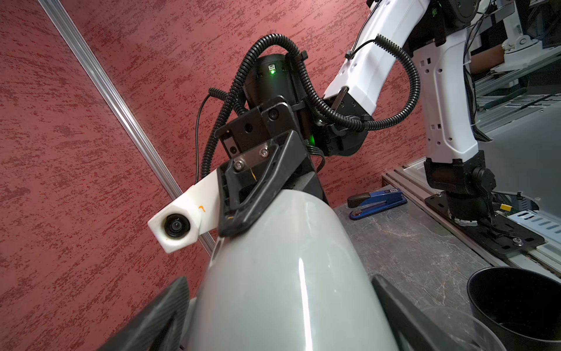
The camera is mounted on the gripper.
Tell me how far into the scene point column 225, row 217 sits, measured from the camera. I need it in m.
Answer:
Relative to the camera, point column 225, row 217 sits at a depth of 0.095 meters.
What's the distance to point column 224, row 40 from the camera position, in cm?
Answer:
Point column 224, row 40 has a depth from the camera of 61.6 centimeters.
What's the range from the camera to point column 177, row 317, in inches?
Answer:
From the lens, point column 177, row 317 is about 3.1 inches away.
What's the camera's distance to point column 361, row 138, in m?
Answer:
Along the camera's viewing axis, point column 361, row 138 is 0.235 meters out.
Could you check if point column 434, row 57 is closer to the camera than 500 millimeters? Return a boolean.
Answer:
True
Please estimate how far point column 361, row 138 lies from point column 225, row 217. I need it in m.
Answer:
Point column 361, row 138 and point column 225, row 217 are 0.196 meters apart.
